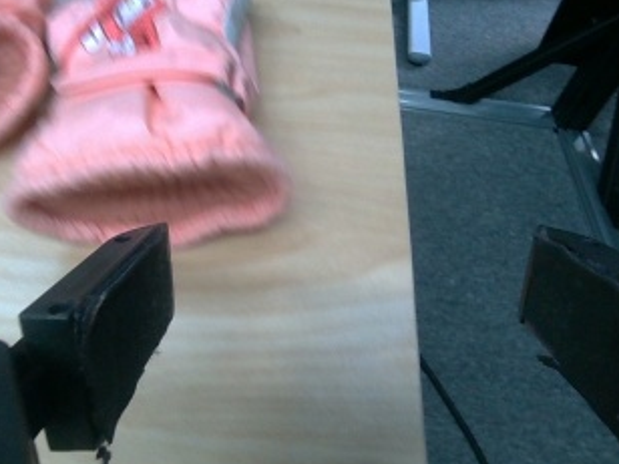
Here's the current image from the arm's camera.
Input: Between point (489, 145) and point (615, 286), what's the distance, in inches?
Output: around 45.6 inches
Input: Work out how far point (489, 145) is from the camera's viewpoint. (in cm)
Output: around 112.6 centimeters
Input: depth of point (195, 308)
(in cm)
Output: around 16.4 centimeters
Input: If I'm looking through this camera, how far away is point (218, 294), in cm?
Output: around 16.8 centimeters
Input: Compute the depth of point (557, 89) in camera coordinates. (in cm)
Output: around 129.2 centimeters
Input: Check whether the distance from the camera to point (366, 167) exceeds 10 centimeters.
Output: yes
